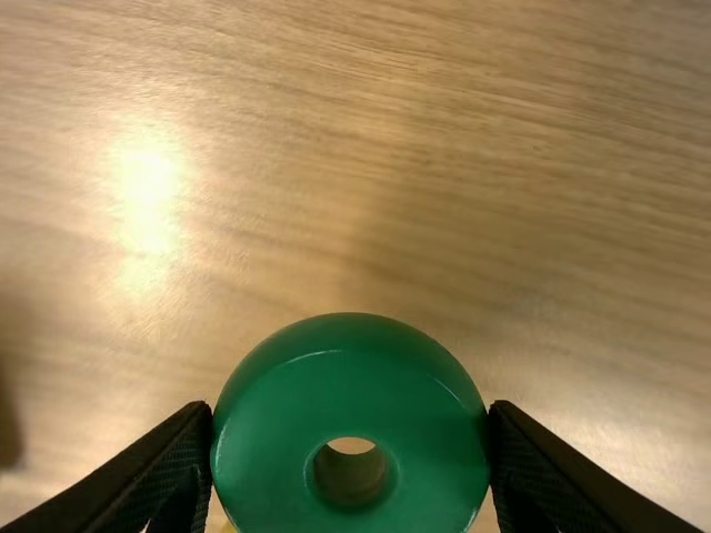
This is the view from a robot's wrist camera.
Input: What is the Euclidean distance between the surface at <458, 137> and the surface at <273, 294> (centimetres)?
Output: 7.7 centimetres
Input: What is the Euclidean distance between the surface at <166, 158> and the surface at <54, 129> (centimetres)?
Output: 3.4 centimetres
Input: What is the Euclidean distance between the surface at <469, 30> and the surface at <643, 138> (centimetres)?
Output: 6.0 centimetres
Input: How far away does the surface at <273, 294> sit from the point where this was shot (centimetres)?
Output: 14.6 centimetres
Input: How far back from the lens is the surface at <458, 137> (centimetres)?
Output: 12.5 centimetres
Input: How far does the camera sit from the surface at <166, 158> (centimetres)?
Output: 13.1 centimetres
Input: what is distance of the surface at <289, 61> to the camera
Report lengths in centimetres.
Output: 11.9 centimetres
